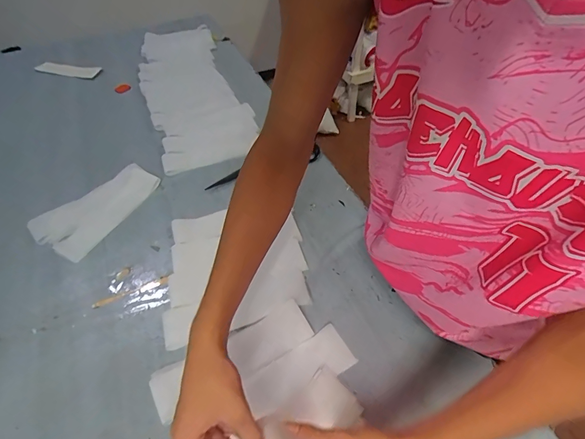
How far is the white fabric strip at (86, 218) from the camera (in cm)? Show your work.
Edge pixels: (39, 244), (158, 178)
Actual span ≈ 29.0 cm
Span in pixels = √((158 - 39)² + (244 - 178)²) = 136 px
Focal length ≈ 360 px
Distance from the camera = focal length × actual span / span in pixels = 360 × 29.0 / 136 = 76.8 cm
